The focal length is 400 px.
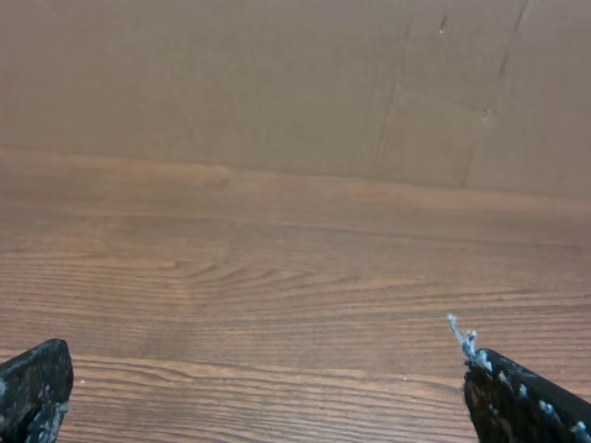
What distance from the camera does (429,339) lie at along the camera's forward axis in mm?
347

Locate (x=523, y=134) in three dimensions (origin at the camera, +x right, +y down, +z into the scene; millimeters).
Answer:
(344, -131, 615)

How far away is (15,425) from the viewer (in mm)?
74

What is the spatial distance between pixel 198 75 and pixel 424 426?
0.50 meters

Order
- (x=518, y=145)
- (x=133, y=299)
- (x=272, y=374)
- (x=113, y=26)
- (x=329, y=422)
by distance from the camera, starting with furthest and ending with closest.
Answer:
1. (x=518, y=145)
2. (x=113, y=26)
3. (x=133, y=299)
4. (x=272, y=374)
5. (x=329, y=422)

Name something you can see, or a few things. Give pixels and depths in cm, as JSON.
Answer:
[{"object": "cardboard wall", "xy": [250, 85], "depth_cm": 56.7}]

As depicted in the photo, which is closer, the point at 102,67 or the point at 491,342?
the point at 491,342

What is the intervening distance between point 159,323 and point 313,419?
145 millimetres

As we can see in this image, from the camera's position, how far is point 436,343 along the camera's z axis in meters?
0.34

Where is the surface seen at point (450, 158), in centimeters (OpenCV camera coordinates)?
(23.9, -9.8, 63.0)

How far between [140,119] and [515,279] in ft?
1.75

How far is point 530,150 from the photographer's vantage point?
62.7cm

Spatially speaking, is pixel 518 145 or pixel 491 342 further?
pixel 518 145

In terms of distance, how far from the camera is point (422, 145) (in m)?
0.62

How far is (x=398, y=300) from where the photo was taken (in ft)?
1.27

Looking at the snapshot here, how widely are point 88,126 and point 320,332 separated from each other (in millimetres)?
479

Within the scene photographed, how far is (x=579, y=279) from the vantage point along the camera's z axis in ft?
1.49

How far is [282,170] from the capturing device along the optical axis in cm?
63.0
